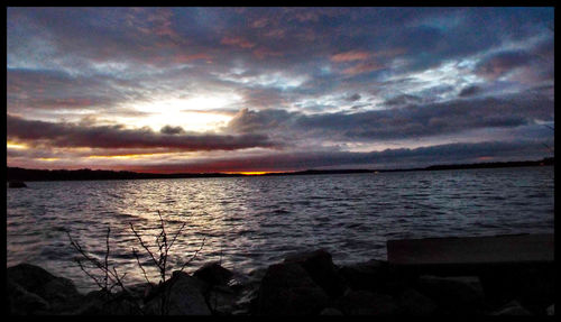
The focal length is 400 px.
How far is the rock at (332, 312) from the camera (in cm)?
560.5
